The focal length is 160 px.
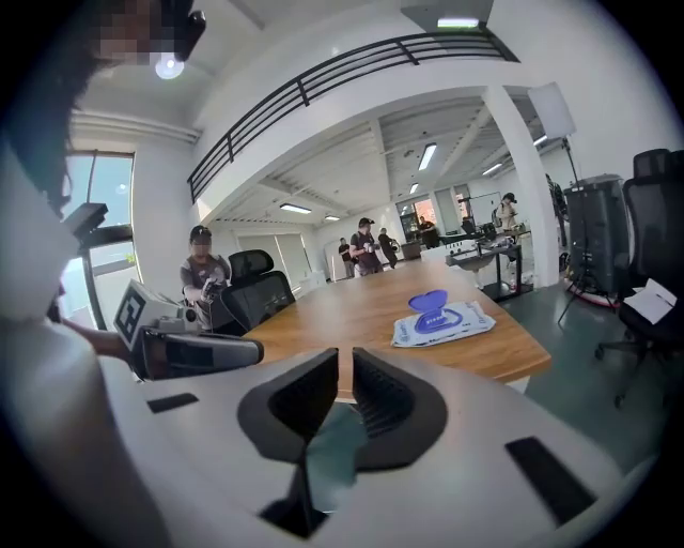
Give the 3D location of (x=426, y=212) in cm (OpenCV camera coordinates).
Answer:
(298.0, -204.0, 519.8)

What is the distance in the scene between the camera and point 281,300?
1045 millimetres

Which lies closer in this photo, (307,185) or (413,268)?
(413,268)

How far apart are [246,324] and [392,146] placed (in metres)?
3.519

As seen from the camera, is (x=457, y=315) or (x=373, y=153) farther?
(x=373, y=153)

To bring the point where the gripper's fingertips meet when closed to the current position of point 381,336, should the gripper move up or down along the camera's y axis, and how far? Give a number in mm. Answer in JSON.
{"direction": "down", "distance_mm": 130}

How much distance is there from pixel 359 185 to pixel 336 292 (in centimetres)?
414.7

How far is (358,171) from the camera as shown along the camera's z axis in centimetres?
343.5

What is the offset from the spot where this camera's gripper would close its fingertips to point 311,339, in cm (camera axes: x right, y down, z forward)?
(-10.0, 18.3, 40.6)

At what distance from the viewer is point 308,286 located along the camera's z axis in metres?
5.141

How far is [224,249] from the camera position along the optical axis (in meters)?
3.552

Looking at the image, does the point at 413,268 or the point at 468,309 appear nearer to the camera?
the point at 468,309

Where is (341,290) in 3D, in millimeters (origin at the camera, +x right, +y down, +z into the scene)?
(-11, 135, 1036)

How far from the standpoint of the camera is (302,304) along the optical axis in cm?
97.1

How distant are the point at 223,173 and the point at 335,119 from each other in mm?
1969

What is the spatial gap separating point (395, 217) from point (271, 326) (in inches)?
219.89

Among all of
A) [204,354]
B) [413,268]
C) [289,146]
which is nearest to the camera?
[204,354]

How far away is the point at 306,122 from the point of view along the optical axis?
5.015 ft

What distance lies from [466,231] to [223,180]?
22.526 ft

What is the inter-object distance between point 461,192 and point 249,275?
6.773 meters

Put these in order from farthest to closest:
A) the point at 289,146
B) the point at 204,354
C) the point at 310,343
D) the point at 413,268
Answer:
1. the point at 289,146
2. the point at 413,268
3. the point at 310,343
4. the point at 204,354

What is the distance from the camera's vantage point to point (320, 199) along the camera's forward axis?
449.6cm

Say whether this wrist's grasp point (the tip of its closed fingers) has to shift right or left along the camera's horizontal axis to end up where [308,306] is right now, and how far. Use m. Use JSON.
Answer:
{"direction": "left", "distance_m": 0.192}

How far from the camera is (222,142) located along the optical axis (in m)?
2.149

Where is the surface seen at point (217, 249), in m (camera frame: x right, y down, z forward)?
(-3.073, -0.485, 3.349)

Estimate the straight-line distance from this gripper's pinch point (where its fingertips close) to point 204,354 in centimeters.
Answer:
13.2

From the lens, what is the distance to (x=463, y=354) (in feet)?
0.824
